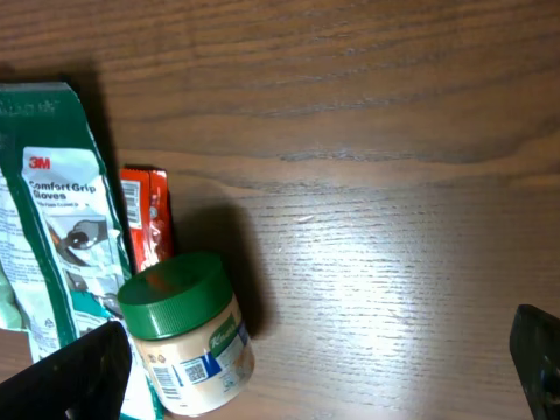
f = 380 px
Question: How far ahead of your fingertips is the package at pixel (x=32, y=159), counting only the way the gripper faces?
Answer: 17.5 centimetres

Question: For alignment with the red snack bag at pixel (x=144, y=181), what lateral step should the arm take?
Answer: left by 11.2 centimetres

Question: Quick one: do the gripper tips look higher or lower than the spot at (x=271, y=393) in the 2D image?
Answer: higher

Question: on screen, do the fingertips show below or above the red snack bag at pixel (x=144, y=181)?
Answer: below

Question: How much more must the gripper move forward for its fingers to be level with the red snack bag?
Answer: 16.5 centimetres

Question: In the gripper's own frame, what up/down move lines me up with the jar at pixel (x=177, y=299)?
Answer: down by 6.3 centimetres

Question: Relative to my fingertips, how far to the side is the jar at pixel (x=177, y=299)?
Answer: left by 7.5 centimetres

